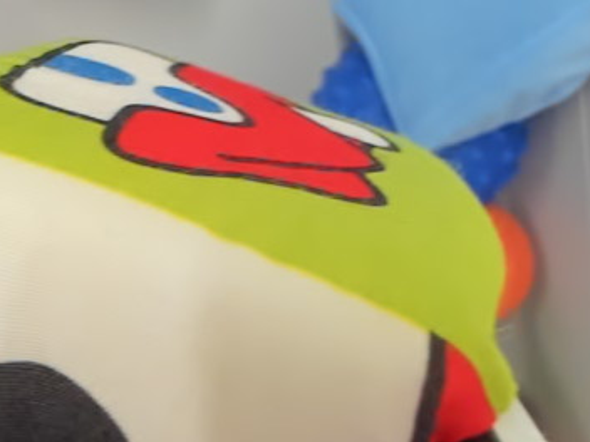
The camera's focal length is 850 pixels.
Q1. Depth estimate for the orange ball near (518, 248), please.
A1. 0.37 m.

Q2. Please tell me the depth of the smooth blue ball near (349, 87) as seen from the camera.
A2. 0.33 m.

